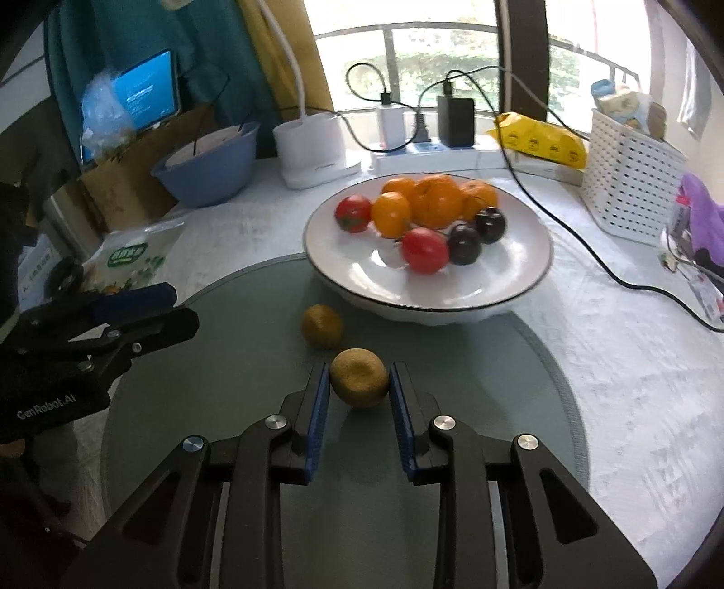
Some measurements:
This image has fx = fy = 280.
From the look of it, the spot at (292, 347) is 16.4 cm from the camera.
The spot at (222, 350) is at a depth of 17.0 cm.
In this image, the depth of the spot at (382, 155) is roughly 30.1 cm.
The photo places the spot at (397, 139) at a depth of 29.5 cm.
